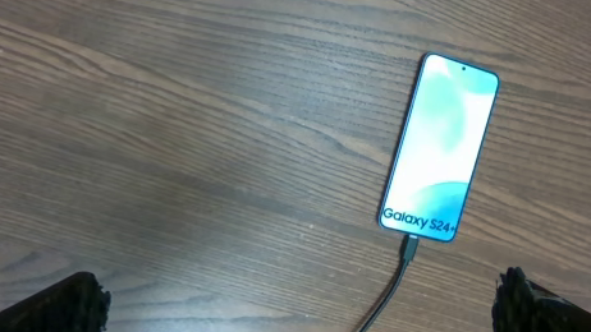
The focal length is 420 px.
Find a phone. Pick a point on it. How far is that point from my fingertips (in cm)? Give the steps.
Where the fingertips would meet: at (301, 296), depth ≈ 9.5 cm
Phone: at (456, 87), depth ≈ 36.1 cm
Ahead = object depth - fingertip depth = 36.1 - 9.5 = 26.6 cm
Right of the fingertips ≈ 13.2 cm
Down from the fingertips ≈ -8.8 cm
Distance = √(ahead² + right² + down²) = √(26.6² + 13.2² + (-8.8)²) = 31.0 cm
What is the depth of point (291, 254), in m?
0.356
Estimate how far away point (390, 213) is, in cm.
36.2
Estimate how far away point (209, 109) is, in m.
0.333
